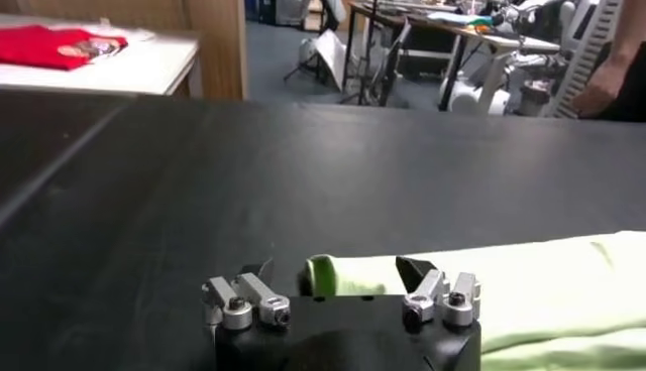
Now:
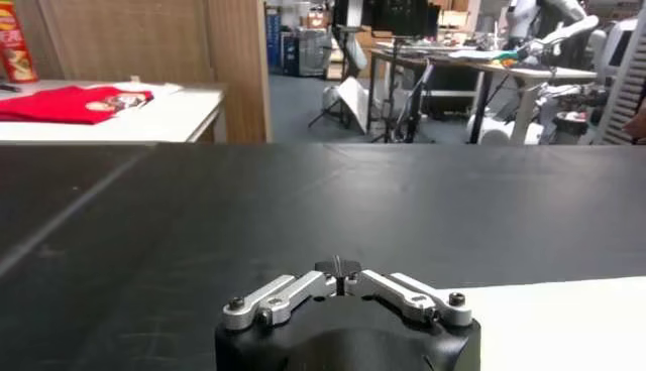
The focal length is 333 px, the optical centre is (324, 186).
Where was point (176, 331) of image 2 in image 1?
[177, 253]
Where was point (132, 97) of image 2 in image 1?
[106, 43]
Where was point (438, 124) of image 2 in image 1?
[412, 85]
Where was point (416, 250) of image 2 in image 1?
[371, 199]
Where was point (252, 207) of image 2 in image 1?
[234, 158]
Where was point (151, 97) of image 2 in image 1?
[125, 44]
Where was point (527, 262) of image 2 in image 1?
[457, 211]
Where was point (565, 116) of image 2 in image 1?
[531, 84]
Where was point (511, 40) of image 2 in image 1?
[489, 4]
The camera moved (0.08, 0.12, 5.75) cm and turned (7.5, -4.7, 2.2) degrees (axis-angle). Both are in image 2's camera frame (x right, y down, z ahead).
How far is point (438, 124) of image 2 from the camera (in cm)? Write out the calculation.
Same point in image 1: (412, 85)
Lens distortion: small
With the camera's turn undone = (412, 85) rotated by (-7.5, 4.7, -2.2) degrees = (436, 125)
Parallax in x = 436 - 438 = -2 px, too small to triangulate
Estimated depth ~ 356.9 cm
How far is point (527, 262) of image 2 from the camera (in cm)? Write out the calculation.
Same point in image 1: (457, 211)
Lens distortion: small
With the camera's turn undone = (457, 211) rotated by (-7.5, 4.7, -2.2) degrees = (494, 251)
Parallax in x = 494 - 527 = -33 px
Pixels from centre = 494 - 324 = 170 px
Depth = (focal length * move right - pixels from centre * move ahead) / parallax = (333 * 0.08 - 170 * 5.75) / (-33) = (26.64 - 977.5) / (-33) = -950.86 / (-33) = 28.8 cm
